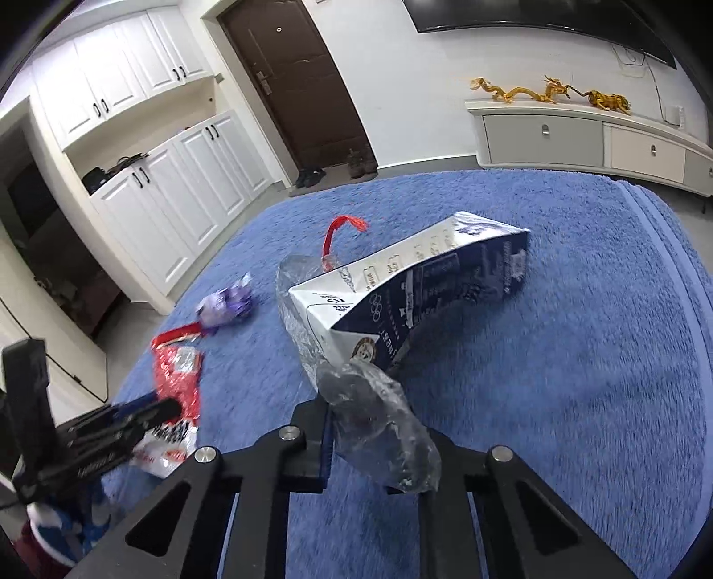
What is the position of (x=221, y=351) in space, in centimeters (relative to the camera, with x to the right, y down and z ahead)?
(-11.4, 3.6, 21.7)

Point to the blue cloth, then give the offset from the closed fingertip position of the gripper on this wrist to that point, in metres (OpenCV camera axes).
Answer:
(580, 400), offset (0.107, 0.006, -0.038)

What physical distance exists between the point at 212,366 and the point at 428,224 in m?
0.22

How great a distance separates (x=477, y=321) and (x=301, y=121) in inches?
95.60

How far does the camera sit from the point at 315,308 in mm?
105

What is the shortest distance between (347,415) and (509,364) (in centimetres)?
8.8

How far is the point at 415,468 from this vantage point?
0.209 ft

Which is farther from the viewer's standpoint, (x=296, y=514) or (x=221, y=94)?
(x=221, y=94)

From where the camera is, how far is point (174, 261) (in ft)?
4.92

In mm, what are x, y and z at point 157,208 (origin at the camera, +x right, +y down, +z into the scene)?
(-1240, -650, 1326)

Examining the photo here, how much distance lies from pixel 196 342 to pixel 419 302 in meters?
0.23

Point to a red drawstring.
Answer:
(328, 238)

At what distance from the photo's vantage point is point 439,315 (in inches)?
6.23

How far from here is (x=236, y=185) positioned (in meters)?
1.89

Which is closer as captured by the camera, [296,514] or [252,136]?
[296,514]

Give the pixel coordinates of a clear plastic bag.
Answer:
(379, 423)

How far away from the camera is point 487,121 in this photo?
2.717 ft

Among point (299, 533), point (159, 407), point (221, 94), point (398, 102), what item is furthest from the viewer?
point (221, 94)

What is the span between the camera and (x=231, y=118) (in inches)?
66.59

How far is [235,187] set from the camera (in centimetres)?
188.6
